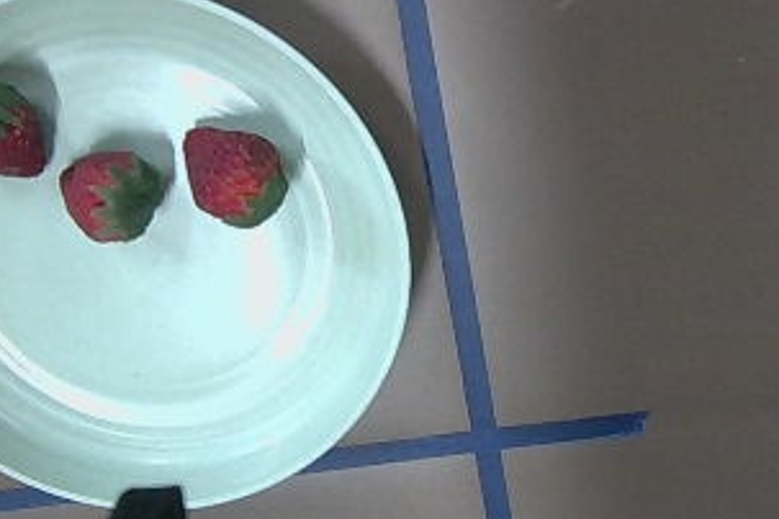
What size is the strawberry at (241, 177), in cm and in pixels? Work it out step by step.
Real size ≈ 3.1 cm
Edges: (188, 177), (284, 177)
Size in the image = 284 - 188 = 96 px
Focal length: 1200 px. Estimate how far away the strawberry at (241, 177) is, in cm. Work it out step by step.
Depth = focal length × real size / size in the image = 1200 × 3.1 / 96 = 38.8 cm
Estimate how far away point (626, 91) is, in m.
0.407
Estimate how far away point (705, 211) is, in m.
0.421
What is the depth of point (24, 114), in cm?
39.8
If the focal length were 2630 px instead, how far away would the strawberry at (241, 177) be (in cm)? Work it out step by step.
Depth = focal length × real size / size in the image = 2630 × 3.1 / 96 = 84.9 cm
